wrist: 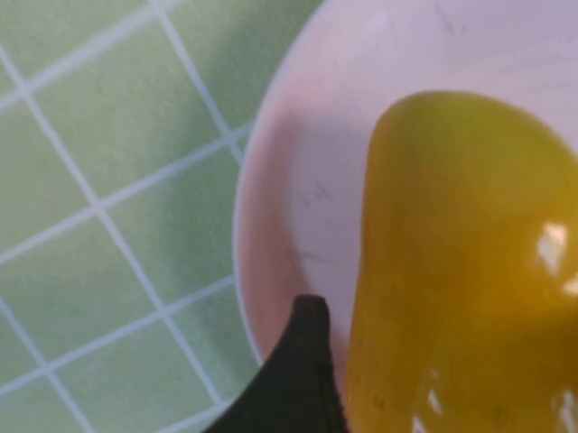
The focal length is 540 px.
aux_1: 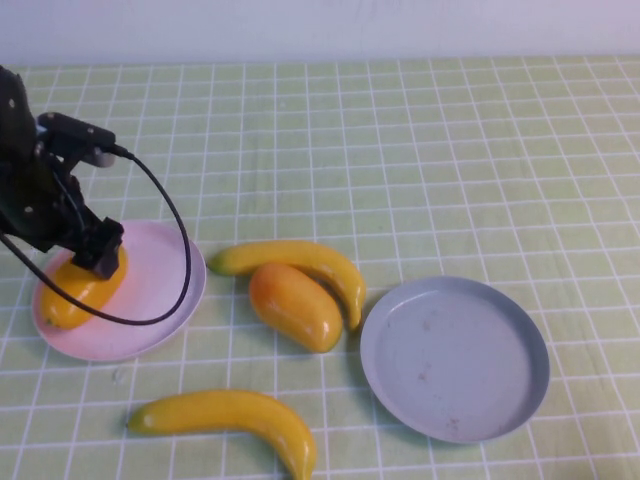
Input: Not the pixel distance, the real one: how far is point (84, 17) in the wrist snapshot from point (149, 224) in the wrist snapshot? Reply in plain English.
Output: Straight line: 67 mm.
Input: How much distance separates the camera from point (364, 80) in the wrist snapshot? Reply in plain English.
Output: Close to 161 mm.
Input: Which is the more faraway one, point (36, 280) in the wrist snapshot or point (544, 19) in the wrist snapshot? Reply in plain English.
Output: Point (36, 280) in the wrist snapshot is further away.
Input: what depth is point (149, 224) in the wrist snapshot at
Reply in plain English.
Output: Estimated at 183 mm.
